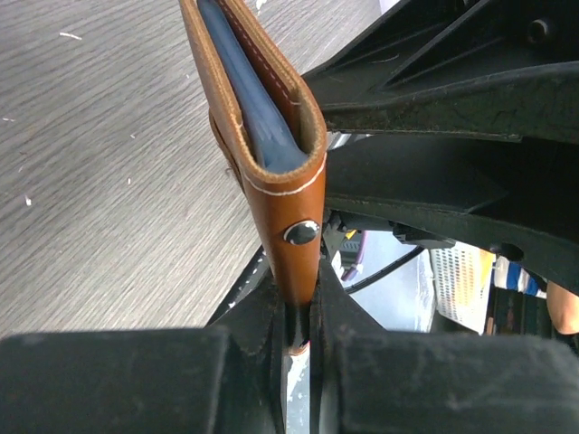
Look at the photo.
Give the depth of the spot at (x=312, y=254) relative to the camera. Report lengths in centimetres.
8.0
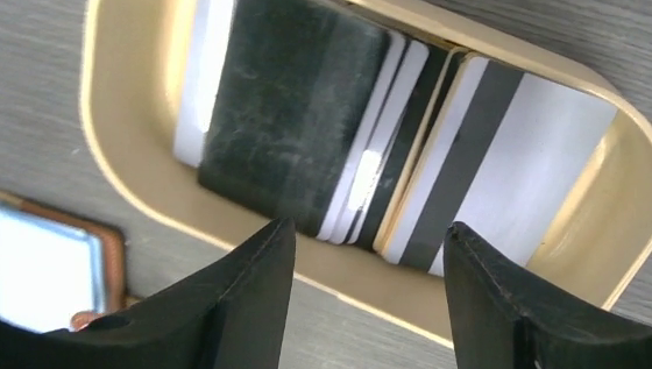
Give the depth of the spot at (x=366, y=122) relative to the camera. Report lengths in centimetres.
17.3
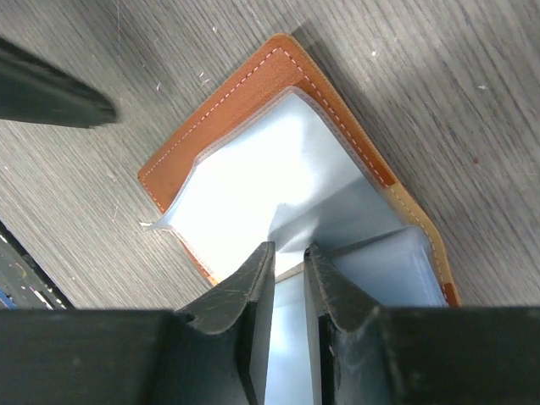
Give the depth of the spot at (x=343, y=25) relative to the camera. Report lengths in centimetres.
11.0
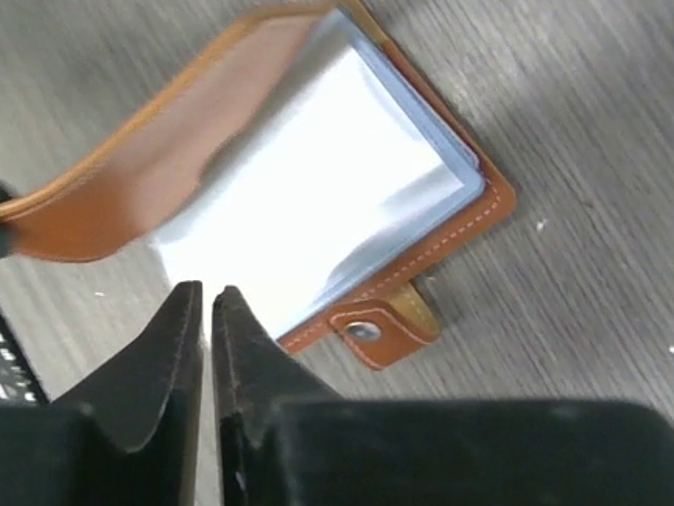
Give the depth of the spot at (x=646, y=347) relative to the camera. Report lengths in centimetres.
19.3
